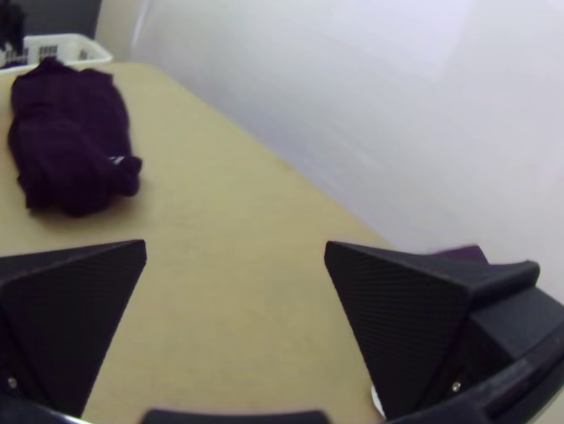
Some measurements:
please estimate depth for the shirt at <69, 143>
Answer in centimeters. The depth is 25.7 centimeters.
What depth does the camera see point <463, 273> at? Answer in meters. That's 0.055 meters.
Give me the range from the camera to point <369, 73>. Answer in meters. Its depth is about 0.571 meters.
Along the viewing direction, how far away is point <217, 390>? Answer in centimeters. Roughly 23.4 centimeters from the viewpoint.
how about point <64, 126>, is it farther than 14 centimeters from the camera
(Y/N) Y
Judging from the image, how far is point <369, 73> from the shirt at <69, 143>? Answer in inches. Somewhere around 23.3 inches.
